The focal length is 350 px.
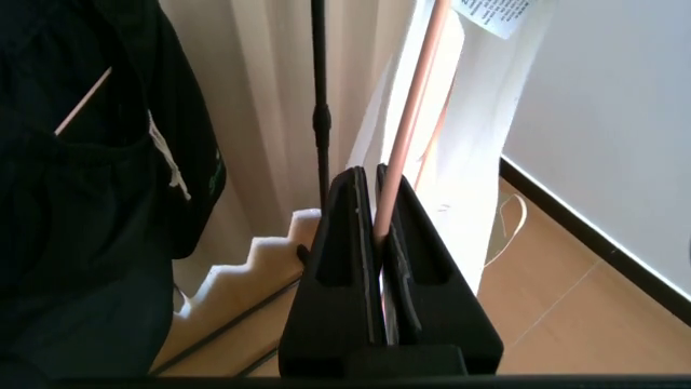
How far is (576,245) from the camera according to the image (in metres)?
1.39

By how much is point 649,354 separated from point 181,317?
155.7cm

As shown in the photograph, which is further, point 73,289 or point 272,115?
point 272,115

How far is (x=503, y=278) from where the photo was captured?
1.31 metres

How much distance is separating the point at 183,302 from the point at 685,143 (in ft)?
5.35

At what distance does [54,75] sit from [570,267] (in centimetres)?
157.8

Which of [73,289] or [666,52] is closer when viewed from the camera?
[73,289]

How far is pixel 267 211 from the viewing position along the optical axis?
45.27 inches

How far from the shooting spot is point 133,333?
0.50 m

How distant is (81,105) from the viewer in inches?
15.52

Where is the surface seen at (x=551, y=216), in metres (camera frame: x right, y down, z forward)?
(0.890, 0.095, 1.472)

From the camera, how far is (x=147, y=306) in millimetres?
520

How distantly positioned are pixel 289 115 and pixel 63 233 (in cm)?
62.1

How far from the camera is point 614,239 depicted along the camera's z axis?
127.9cm

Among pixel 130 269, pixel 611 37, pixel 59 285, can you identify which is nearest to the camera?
pixel 59 285

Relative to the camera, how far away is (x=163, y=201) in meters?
0.50

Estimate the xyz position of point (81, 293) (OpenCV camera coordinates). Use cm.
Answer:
(-30.1, 11.5, 40.4)

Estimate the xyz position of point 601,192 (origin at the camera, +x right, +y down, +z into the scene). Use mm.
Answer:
(944, -5, 1252)

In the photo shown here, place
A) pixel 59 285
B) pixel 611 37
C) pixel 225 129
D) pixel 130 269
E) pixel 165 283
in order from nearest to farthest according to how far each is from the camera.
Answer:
pixel 59 285
pixel 130 269
pixel 165 283
pixel 225 129
pixel 611 37

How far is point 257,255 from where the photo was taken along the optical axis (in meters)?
1.34

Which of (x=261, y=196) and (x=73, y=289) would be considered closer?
(x=73, y=289)

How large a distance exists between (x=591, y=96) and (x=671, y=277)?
661 millimetres

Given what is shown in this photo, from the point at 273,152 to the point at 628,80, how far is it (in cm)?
108.8
